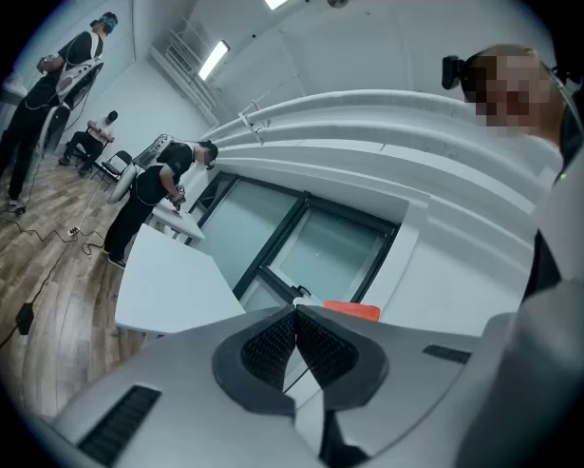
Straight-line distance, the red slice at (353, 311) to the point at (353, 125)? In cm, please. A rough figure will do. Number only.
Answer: 101
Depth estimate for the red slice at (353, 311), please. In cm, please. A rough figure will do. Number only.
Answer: 16
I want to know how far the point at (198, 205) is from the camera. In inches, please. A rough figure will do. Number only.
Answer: 109
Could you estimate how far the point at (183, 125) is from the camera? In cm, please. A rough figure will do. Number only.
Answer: 253
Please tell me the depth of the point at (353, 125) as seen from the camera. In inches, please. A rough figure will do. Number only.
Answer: 29
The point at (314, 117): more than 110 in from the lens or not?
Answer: Nope.
